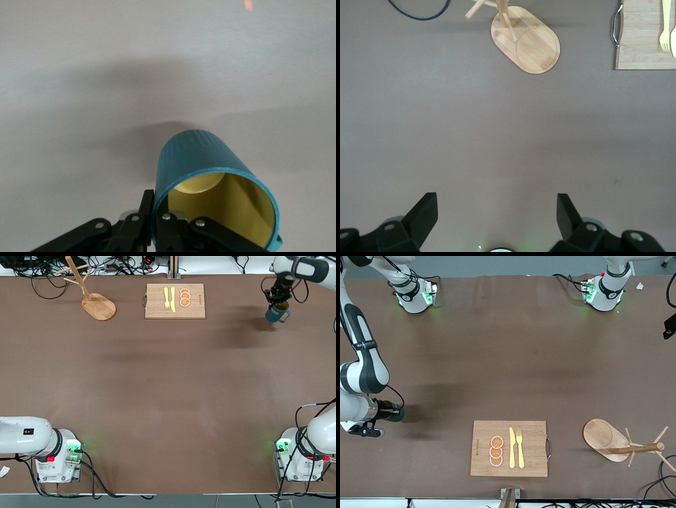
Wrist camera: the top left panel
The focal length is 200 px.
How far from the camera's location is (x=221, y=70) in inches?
9.30

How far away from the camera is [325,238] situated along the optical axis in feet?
1.00

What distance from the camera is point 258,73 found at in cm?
23.5

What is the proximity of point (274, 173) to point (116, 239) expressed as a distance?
249 millimetres

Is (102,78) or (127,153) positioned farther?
(127,153)

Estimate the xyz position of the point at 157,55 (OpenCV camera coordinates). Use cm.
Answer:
(-1.4, -8.2, 23.4)

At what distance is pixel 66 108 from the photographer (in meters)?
0.26

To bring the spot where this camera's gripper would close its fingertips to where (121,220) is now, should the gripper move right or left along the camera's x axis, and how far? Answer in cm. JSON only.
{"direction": "left", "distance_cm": 1.8}

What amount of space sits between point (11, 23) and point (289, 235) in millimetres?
466

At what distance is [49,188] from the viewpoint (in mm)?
299

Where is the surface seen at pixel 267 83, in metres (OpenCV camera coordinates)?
(0.116, -0.052, 0.238)

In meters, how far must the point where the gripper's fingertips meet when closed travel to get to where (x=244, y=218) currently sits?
0.08

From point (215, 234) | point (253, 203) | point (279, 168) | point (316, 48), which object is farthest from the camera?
point (279, 168)

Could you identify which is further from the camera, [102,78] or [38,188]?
[38,188]

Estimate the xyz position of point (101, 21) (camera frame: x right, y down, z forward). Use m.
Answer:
(-0.076, -0.118, 0.225)

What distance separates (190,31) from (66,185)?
26.9 cm

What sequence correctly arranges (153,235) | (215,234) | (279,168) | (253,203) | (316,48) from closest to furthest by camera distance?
(215,234) → (153,235) → (253,203) → (316,48) → (279,168)

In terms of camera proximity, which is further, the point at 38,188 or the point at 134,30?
the point at 38,188

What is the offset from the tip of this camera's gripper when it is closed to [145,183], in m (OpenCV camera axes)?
(-0.024, 0.020, 0.125)

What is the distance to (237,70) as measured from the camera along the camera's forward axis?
23.5cm

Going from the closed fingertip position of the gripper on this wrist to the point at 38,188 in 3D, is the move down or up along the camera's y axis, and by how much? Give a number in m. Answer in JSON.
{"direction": "down", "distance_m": 0.033}

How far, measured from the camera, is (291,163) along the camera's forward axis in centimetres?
26.9

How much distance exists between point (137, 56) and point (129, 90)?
4.1 cm

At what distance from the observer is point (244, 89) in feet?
0.79

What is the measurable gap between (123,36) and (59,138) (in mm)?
159

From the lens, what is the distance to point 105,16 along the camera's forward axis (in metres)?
0.22

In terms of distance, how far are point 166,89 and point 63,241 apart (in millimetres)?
186
